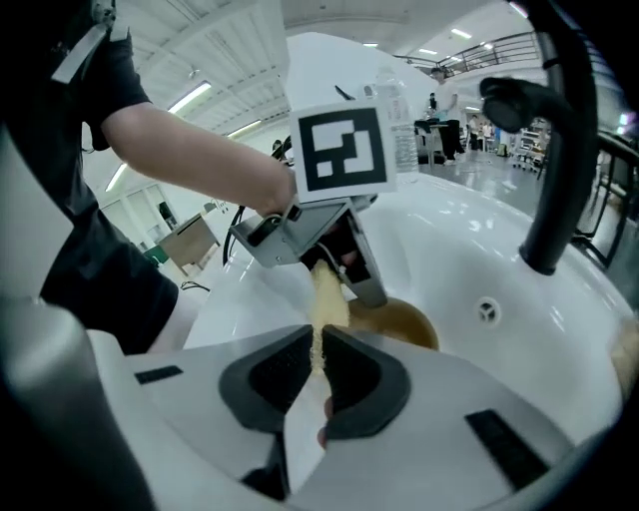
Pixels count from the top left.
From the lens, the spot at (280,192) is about 4.8 in away.
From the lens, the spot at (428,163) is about 27.7 in away.
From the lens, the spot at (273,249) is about 5.5 in away.
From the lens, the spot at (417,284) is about 7.5 in away.
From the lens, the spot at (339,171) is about 3.3 in away.
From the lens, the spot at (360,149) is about 3.1 in away.
